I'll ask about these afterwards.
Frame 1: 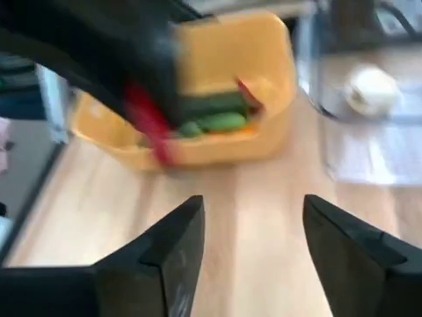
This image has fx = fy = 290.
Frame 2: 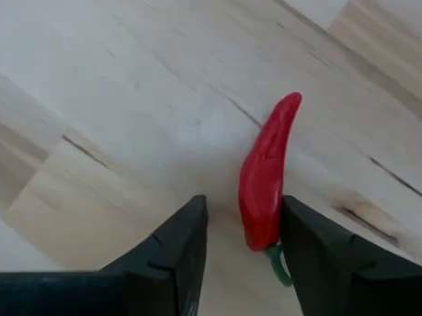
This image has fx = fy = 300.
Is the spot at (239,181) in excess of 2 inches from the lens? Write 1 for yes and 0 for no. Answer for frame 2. 1
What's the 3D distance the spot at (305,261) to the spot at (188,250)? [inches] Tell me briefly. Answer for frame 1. Approximately 6.8 inches.
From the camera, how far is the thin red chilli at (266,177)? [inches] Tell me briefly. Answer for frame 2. 3.9 inches.
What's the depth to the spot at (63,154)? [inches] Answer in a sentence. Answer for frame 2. I'd estimate 4.1 inches.
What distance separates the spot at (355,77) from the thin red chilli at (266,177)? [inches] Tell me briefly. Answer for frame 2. roughly 2.0 inches
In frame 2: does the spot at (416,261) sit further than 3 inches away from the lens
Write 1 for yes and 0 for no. 1
